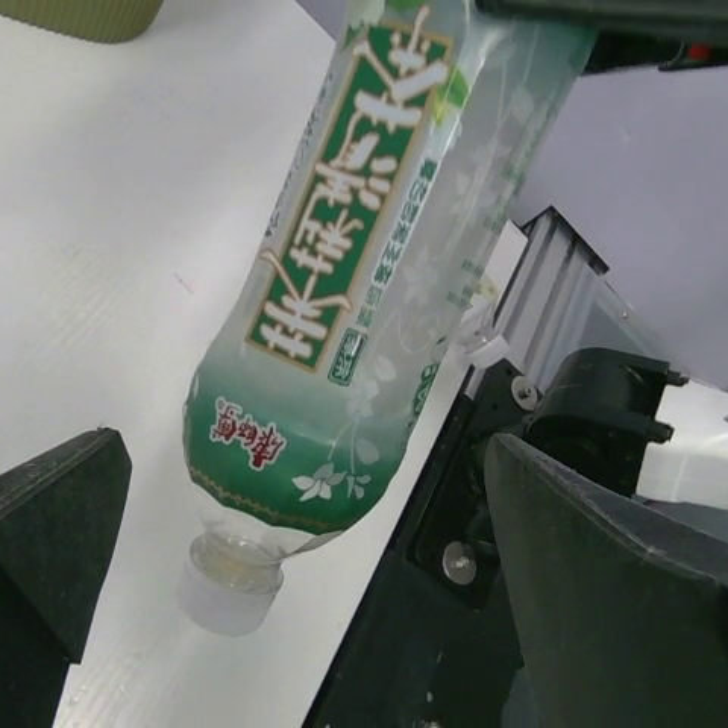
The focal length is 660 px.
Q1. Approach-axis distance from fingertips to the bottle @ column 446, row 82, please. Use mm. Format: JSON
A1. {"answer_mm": 64}

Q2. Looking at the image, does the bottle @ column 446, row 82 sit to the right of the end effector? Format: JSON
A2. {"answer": true}

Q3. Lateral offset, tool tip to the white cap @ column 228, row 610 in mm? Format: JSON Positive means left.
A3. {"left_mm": 23}

